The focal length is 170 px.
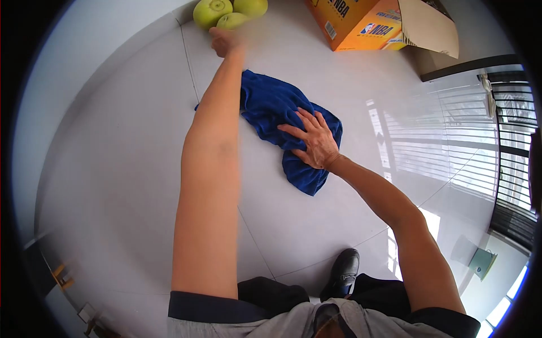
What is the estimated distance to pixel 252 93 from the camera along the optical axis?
1.113 ft

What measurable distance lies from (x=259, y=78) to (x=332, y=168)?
9.93 inches

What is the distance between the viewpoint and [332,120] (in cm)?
37.1

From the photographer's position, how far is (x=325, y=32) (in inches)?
12.84

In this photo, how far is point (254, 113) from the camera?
34.9cm

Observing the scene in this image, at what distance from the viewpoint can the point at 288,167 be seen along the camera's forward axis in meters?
0.383

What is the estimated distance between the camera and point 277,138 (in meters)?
0.357

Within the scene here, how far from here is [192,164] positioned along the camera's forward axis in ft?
0.537

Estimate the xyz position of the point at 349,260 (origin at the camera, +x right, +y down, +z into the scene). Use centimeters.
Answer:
(20.4, 25.2, 41.3)

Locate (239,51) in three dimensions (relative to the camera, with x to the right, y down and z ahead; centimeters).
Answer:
(-6.5, -20.8, 24.1)

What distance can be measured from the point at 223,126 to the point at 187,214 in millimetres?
108

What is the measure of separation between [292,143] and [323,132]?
0.239 feet

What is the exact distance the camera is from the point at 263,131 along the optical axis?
0.363 m

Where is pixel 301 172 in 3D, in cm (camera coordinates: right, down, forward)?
(5.4, 0.1, 38.0)

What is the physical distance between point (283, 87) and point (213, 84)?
187 millimetres

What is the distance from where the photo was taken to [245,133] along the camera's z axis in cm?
36.8
